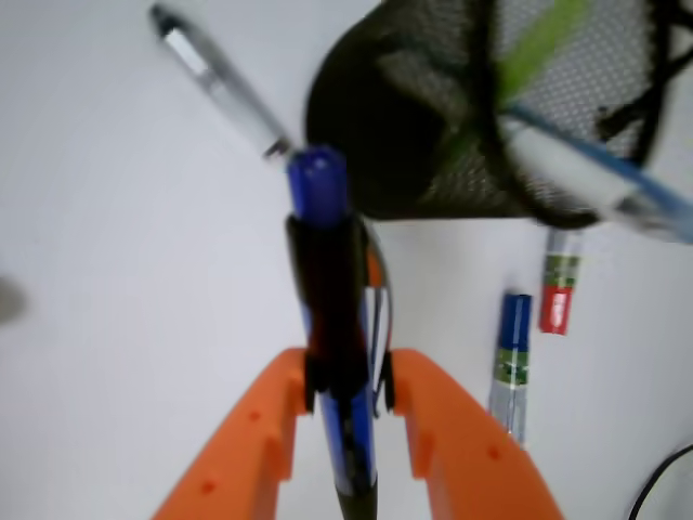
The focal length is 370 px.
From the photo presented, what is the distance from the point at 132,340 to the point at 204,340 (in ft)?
0.084

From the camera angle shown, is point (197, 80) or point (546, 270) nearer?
point (197, 80)

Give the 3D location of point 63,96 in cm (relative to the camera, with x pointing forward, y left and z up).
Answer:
(12.3, 9.9, 5.7)

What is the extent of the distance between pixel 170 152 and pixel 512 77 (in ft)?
0.400

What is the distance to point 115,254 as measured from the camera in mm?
136

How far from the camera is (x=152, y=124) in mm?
137

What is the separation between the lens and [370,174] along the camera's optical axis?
0.178 meters

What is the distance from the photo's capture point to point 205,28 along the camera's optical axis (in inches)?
5.54

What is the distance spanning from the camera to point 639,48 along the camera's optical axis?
0.120 m

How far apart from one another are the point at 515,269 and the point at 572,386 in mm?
126

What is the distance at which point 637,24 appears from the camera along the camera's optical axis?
0.385 feet

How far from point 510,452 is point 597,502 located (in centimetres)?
38.6

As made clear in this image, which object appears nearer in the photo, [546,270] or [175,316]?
[175,316]

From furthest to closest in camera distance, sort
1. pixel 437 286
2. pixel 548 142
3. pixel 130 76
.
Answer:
pixel 437 286
pixel 130 76
pixel 548 142

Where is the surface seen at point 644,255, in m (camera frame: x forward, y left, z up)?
(0.339, -0.263, 0.010)

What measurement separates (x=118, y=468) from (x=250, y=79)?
16.2 cm

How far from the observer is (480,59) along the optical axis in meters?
0.078

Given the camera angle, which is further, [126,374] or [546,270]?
[546,270]

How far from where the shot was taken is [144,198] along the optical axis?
139mm

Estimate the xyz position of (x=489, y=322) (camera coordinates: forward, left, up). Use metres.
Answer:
(0.246, -0.087, -0.037)

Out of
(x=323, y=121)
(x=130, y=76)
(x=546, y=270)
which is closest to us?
(x=130, y=76)

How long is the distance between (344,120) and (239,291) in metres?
0.090

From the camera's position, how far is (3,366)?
0.400 feet
